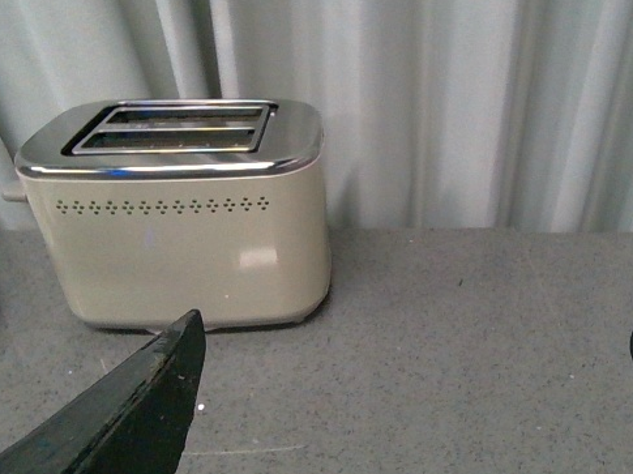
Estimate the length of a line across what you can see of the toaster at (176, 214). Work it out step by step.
Actual size ≈ 23.9 cm
Edges: (35, 218), (325, 211)
Size in the image = √((325 - 35)² + (218 - 211)²) = 290 px
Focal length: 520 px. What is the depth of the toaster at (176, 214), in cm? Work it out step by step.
Depth = focal length · actual size / size in the image = 520 · 23.9 / 290 = 42.9 cm
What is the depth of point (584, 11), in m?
0.55
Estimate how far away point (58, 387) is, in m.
0.45
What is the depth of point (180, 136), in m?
0.46
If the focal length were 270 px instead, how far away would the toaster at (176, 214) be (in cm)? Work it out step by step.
Depth = focal length · actual size / size in the image = 270 · 23.9 / 290 = 22.3 cm
